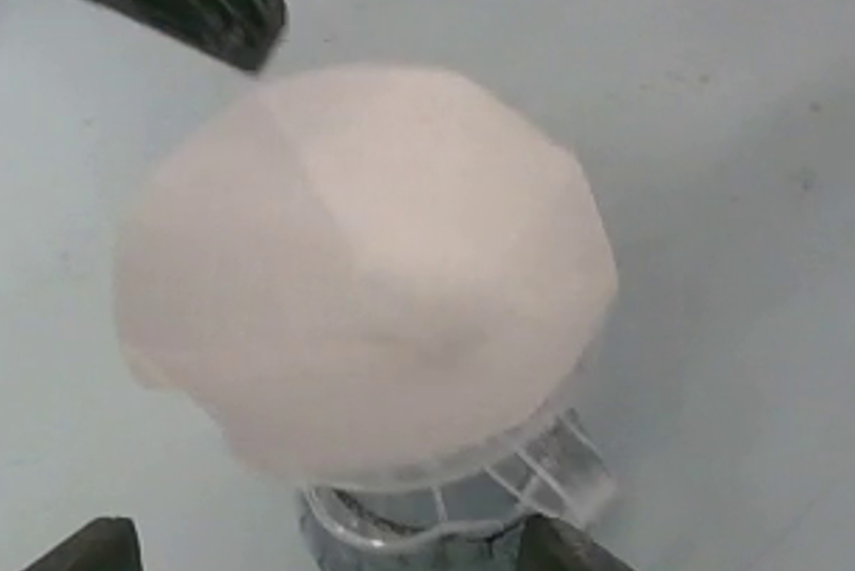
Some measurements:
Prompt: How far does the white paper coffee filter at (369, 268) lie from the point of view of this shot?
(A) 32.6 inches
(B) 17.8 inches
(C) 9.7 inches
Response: C

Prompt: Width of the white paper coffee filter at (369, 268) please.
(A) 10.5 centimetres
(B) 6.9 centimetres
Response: A

